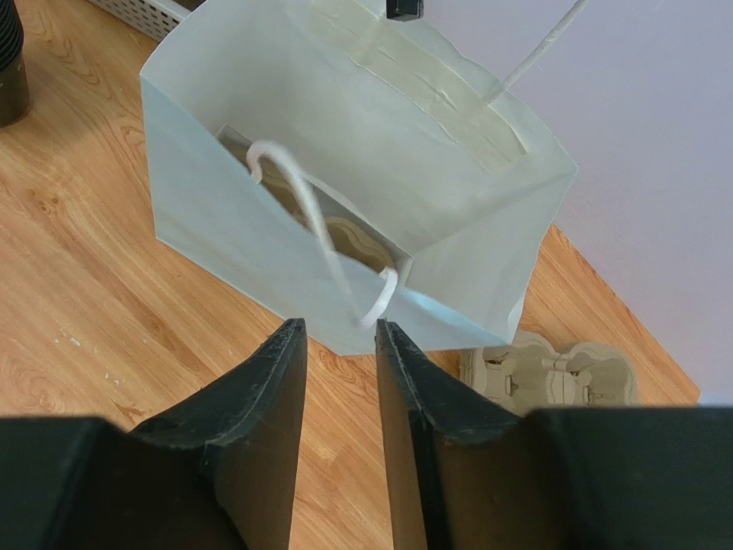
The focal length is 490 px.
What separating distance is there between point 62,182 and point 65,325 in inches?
5.04

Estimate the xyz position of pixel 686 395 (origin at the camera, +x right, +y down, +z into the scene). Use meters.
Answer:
(0.426, 0.160, 0.673)

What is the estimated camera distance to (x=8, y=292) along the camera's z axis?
386 mm

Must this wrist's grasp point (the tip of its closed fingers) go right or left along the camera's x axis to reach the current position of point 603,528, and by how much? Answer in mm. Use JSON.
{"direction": "right", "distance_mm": 22}

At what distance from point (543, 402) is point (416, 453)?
48.0 centimetres

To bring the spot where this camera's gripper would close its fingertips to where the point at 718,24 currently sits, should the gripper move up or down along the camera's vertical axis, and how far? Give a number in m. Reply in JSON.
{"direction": "up", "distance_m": 0.218}

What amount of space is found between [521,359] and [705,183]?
24.9cm

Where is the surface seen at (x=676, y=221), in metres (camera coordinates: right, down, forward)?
(0.333, -0.057, 0.542)

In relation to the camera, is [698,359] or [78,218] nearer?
[78,218]

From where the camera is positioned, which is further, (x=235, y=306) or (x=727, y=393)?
(x=727, y=393)

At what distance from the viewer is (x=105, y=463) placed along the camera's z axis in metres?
0.033

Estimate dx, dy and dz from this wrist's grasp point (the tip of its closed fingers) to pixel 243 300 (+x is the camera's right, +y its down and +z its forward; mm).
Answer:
(-109, 8, 312)

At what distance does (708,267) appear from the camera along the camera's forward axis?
0.553 meters

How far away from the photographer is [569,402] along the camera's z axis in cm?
50.8

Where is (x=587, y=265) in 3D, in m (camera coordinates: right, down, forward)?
(0.288, -0.013, 0.656)

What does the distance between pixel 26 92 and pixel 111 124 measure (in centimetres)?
7.2

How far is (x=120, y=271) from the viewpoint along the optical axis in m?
0.425

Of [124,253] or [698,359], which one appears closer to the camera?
[124,253]

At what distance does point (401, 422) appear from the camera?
84 mm

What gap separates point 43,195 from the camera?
413mm

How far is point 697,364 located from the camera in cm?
65.7

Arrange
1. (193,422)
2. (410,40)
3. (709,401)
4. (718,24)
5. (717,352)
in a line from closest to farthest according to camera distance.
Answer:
(193,422) < (410,40) < (718,24) < (717,352) < (709,401)

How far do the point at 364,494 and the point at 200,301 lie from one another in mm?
239

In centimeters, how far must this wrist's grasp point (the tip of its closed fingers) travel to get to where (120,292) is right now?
34.2

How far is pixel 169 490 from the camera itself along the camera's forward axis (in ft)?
0.143

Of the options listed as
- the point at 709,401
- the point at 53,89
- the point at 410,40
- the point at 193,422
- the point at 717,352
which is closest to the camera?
the point at 193,422

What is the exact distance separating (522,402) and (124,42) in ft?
1.789
